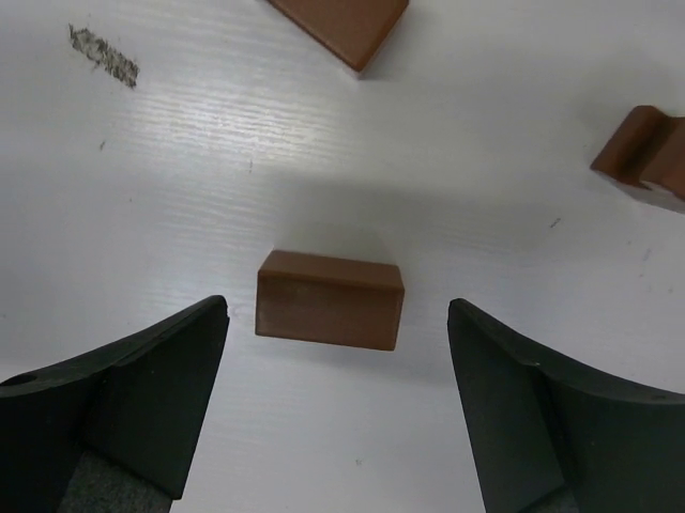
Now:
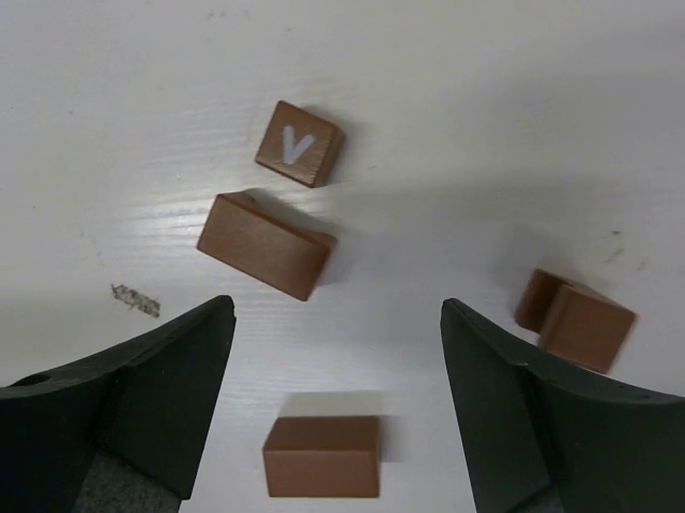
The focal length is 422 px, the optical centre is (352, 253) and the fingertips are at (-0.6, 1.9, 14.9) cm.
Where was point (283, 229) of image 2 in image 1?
out of view
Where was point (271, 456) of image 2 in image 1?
[266, 283]
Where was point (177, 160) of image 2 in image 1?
out of view
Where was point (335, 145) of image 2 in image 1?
out of view
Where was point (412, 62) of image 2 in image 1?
out of view
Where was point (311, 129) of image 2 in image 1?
out of view
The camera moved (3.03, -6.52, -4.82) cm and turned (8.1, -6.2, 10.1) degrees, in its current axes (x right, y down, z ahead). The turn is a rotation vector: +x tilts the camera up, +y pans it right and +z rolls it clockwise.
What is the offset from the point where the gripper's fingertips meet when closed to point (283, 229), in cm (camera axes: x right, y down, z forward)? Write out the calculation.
Same point in image 1: out of view, so can't triangulate
Depth: about 19.4 cm
Right of the camera = (x - centre x) * depth / focal length = (283 - 352) * 19.4 / 422 = -3.2 cm
Down from the camera = (y - centre y) * depth / focal length = (229 - 253) * 19.4 / 422 = -1.1 cm
Offset = (right, down, depth) - fingertips = (-3.2, -1.1, 19.4) - (-0.6, 1.9, 14.9) = (-2.6, -3.0, 4.5) cm
Is that point where the fingertips would close? no
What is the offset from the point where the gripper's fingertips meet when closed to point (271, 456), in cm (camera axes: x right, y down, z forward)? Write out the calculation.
Same point in image 1: (266, 283)
Lens distortion: small
Without the rotation = (266, 283) rotated by (-8.1, 6.2, -10.1) degrees = (323, 354)
Shift in y = 354 - 456 = -102 px
Pixels from centre = 354 - 253 = 101 px
Depth = (focal length * move down - pixels from centre * move ahead) / shift = (422 * (-6.52) - 101 * (-4.82)) / (-102) = (-2751.44 - (-486.82)) / (-102) = -2264.62 / (-102) = 22.2 cm
Right of the camera = (x - centre x) * depth / focal length = (271 - 352) * 22.2 / 422 = -4.3 cm
Down from the camera = (y - centre y) * depth / focal length = (456 - 253) * 22.2 / 422 = 10.7 cm
Offset = (right, down, depth) - fingertips = (-4.3, 10.7, 22.2) - (-0.6, 1.9, 14.9) = (-3.7, 8.8, 7.3) cm
Is that point where the fingertips would close? no
